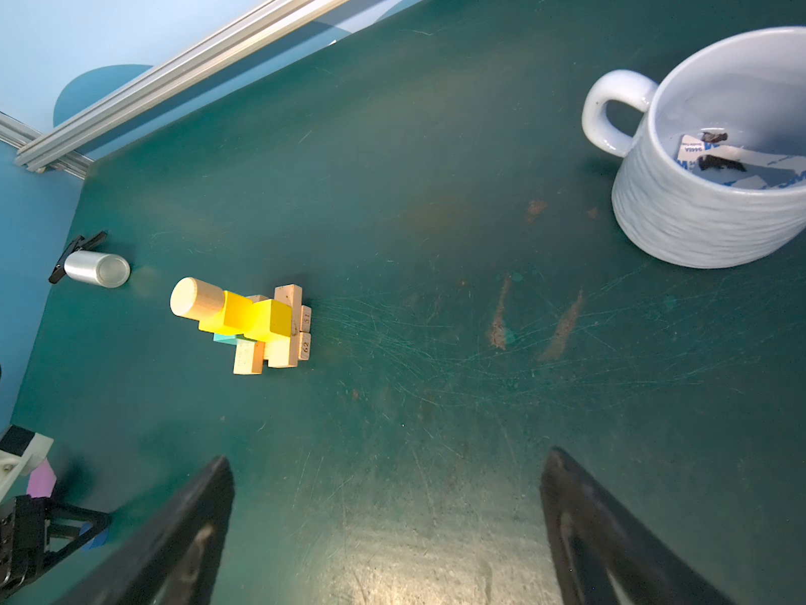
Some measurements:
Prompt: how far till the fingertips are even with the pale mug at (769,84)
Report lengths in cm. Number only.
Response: 15.4

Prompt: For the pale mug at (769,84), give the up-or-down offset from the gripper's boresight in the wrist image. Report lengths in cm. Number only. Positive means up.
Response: 9.1

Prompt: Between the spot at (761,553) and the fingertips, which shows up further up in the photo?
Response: the fingertips

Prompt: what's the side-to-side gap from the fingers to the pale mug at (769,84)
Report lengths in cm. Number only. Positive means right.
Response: 22.5

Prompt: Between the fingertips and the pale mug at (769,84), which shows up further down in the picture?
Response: the fingertips

